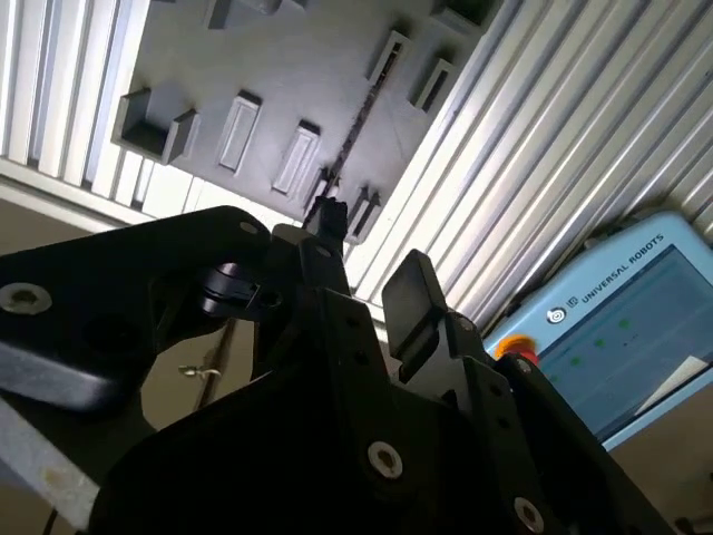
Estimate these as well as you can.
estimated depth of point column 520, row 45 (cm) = 31.2
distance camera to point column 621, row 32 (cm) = 31.1
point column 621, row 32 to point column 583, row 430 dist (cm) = 32.7
